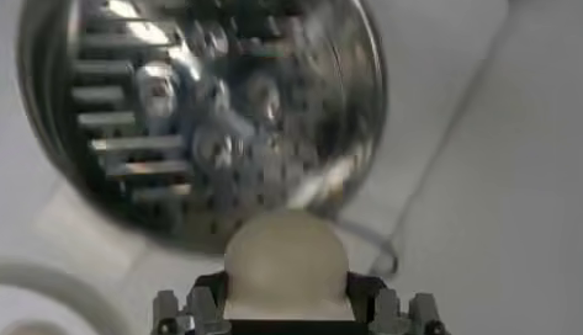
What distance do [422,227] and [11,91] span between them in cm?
57.7

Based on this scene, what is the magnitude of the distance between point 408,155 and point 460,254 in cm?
17.8

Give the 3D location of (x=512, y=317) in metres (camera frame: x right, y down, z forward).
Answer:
(0.362, 0.247, 0.677)

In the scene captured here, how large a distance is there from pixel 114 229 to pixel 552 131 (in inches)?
29.20

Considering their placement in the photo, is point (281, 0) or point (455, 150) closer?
point (281, 0)

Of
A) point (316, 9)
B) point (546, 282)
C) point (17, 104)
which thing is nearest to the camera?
point (316, 9)

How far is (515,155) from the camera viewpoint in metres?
0.712

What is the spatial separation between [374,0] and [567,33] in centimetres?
39.7

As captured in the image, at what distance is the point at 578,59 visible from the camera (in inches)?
30.48

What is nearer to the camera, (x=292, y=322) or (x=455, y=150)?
(x=292, y=322)

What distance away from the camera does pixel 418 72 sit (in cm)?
66.0

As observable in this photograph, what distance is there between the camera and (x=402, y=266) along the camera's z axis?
612mm

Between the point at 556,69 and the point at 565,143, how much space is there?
0.434 feet

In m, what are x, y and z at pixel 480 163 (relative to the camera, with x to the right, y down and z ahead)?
(0.304, -0.006, 0.680)

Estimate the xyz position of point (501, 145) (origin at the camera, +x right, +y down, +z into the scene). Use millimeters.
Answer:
(348, -35, 702)

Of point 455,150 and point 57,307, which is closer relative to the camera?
point 57,307

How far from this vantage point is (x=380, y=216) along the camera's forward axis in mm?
608

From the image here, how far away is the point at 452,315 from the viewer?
0.636 m

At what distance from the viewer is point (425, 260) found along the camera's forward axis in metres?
0.628

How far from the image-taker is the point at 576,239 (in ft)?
2.442

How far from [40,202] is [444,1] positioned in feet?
2.184

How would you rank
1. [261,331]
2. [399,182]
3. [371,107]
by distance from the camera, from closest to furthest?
[261,331]
[371,107]
[399,182]

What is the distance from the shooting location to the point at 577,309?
73.2cm
